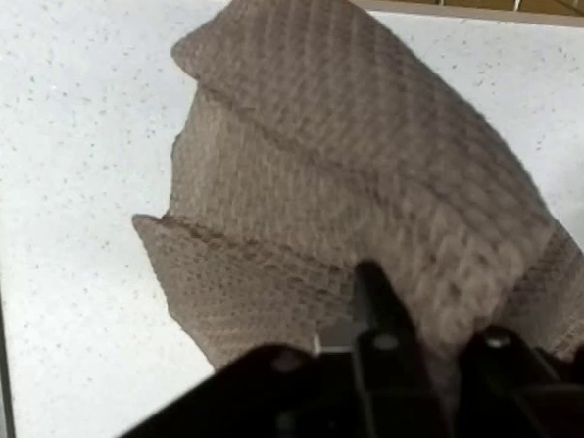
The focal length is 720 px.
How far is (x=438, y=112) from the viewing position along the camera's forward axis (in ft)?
0.568

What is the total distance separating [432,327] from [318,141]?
57mm

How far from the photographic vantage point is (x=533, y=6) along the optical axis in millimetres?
681

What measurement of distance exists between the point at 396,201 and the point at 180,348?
39.2 centimetres

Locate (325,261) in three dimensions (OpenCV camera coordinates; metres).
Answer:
(0.008, 0.010, 0.176)

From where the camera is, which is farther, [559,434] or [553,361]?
[553,361]

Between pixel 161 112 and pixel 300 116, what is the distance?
27.3cm

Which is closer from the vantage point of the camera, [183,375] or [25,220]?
[25,220]

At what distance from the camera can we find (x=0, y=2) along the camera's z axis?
1.304 feet

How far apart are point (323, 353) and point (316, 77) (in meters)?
0.081

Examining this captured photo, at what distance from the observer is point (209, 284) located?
0.199 metres

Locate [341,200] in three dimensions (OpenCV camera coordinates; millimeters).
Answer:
(12, -4, 172)

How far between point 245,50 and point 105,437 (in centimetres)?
44.2

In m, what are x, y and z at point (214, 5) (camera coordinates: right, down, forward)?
(-0.044, -0.121, 0.410)

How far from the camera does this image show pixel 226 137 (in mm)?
201

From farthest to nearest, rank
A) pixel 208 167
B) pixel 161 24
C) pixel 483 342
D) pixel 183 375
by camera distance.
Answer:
pixel 183 375, pixel 161 24, pixel 208 167, pixel 483 342

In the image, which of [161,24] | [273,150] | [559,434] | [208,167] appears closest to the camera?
[559,434]

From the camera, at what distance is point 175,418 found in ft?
0.347

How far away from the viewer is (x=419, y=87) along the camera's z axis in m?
0.180

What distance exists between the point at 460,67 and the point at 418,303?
324 mm

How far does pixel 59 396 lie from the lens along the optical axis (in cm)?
53.5

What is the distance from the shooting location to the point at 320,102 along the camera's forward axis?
0.593 feet
